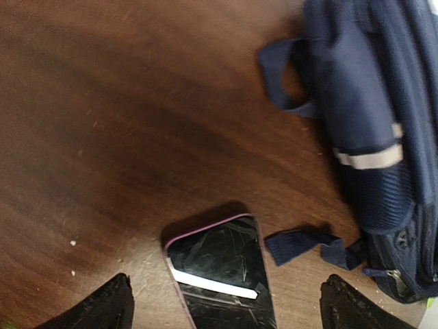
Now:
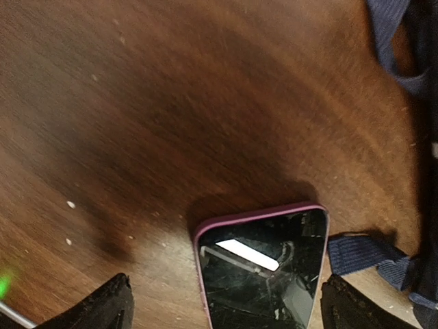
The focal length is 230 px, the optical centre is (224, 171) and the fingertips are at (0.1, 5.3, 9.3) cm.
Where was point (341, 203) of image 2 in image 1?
[267, 210]
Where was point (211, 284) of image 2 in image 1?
[185, 286]
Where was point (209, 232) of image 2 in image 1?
[172, 244]
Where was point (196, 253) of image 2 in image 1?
[168, 263]
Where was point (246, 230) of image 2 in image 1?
[198, 240]
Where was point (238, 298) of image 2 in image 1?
[207, 294]
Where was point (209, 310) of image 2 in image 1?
[189, 310]
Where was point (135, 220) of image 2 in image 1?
[121, 247]
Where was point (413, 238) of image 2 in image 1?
[348, 226]
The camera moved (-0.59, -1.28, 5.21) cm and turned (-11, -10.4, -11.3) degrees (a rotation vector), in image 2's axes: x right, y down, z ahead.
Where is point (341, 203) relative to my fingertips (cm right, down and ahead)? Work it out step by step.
In image 1: (267, 210)
Lens distortion: too large to triangulate
Depth by eye ~ 12.4 cm
Right of the camera ~ 6.9 cm
Down from the camera ~ 1.9 cm
From the fingertips = (right, down, depth) - fingertips = (6.9, 1.9, 12.4) - (0.1, 5.3, 9.3) = (6.8, -3.4, 3.1) cm
Between the fingers? no
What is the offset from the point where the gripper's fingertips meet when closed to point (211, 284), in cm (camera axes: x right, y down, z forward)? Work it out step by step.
In image 1: (185, 286)
Lens distortion: noticeable, but triangulation still works here
With the camera's turn undone = (185, 286) rotated by (11, 10.4, 11.3) degrees = (213, 229)
Parallax in y = 229 - 284 = -55 px
Pixels from centre = 229 - 171 = 58 px
Depth = (focal length * move down - pixels from centre * move ahead) / parallax = (230 * (-1.28) - 58 * 5.21) / (-55) = (-294.4 - 302.18) / (-55) = -596.58 / (-55) = 10.8 cm
Right of the camera ~ -0.7 cm
Down from the camera ~ 5.8 cm
From the fingertips = (right, down, depth) - fingertips = (-0.7, 5.8, 10.8) - (0.1, 5.3, 9.3) = (-0.8, 0.5, 1.5) cm
Between the fingers? maybe
